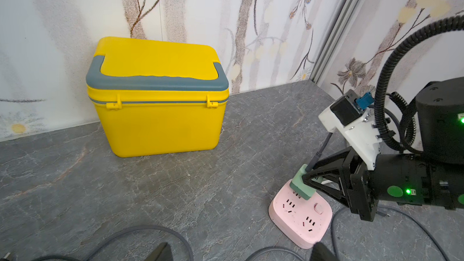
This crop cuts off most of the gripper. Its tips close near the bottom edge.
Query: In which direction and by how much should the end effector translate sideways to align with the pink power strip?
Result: right: 4.3 inches
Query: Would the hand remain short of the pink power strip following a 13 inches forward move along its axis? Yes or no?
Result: no
